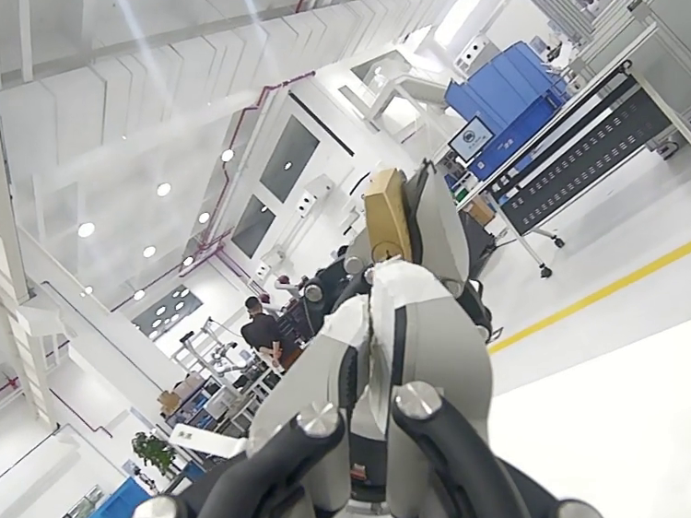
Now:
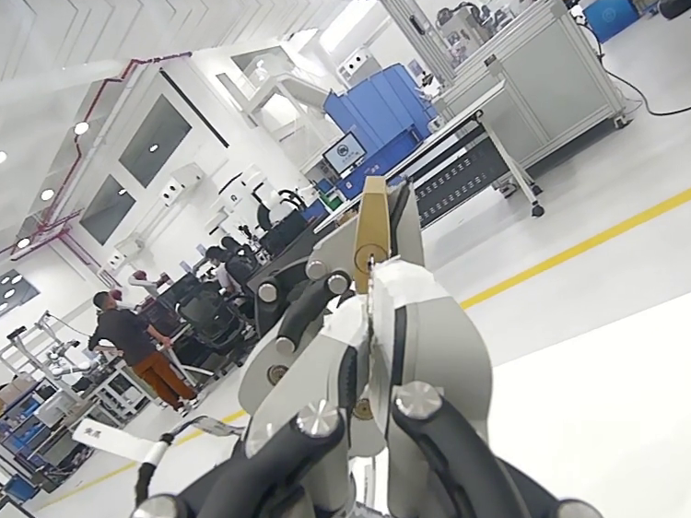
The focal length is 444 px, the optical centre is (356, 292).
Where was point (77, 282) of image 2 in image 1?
[232, 292]
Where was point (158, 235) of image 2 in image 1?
[296, 245]
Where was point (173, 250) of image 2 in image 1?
[310, 257]
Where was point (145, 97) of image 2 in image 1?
[277, 120]
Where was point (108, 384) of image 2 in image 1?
[262, 381]
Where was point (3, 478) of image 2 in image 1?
[180, 464]
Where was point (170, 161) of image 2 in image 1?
[303, 176]
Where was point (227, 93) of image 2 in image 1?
[349, 104]
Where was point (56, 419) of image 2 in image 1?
[221, 412]
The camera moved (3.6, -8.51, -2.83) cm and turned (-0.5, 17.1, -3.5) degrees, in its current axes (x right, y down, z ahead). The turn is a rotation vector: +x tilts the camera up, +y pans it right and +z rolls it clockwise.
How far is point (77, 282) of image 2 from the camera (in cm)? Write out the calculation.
In image 1: (232, 292)
Lens distortion: too large to triangulate
Estimated depth ≈ 642.9 cm
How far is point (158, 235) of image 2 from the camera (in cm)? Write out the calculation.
In image 1: (296, 245)
Lens distortion: small
With the camera's turn undone = (296, 245) rotated by (0.5, -17.1, 3.5) degrees = (154, 228)
Disparity in y = 228 − 235 = -7 px, too small to triangulate
Estimated depth ≈ 628.4 cm
